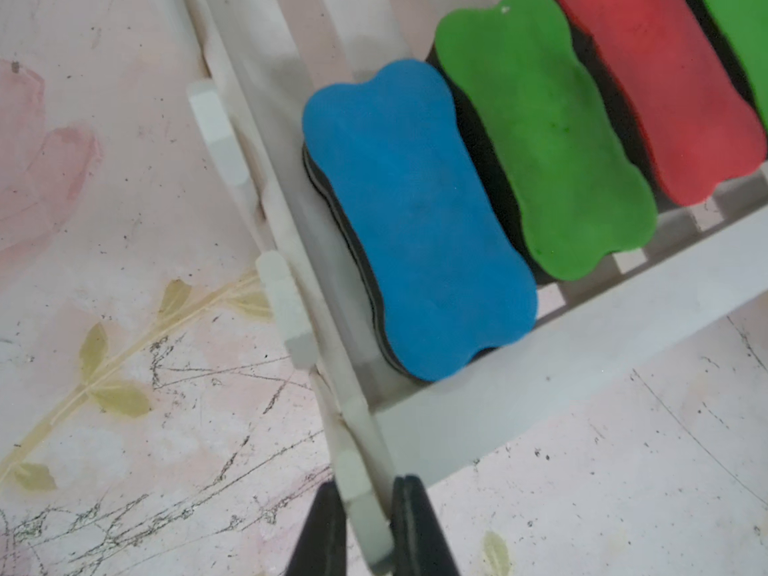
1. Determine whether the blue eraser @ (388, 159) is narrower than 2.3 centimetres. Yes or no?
No.
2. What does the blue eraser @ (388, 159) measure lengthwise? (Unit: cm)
6.3 centimetres.
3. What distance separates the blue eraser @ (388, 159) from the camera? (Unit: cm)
10.3 centimetres.
